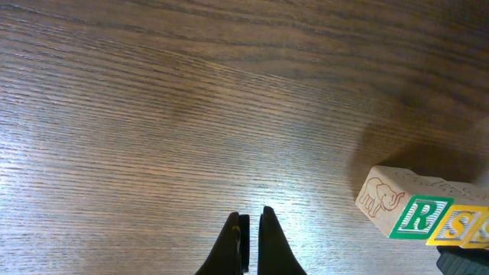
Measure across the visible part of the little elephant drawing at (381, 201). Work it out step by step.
Physical size ~ 2.1 cm
Opposite edges: (363, 191), (393, 208)
Size in the image = sqrt((393 - 363)**2 + (208 - 191)**2) = 34 px
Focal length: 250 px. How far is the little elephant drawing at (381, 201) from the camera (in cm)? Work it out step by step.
Depth = focal length * physical size / size in the image = 250 * 2.1 / 34 = 15.4 cm
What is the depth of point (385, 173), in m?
0.145
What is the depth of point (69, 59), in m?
0.097
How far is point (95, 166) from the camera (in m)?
0.117
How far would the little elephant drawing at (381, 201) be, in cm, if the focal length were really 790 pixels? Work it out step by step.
Depth = focal length * physical size / size in the image = 790 * 2.1 / 34 = 48.8 cm
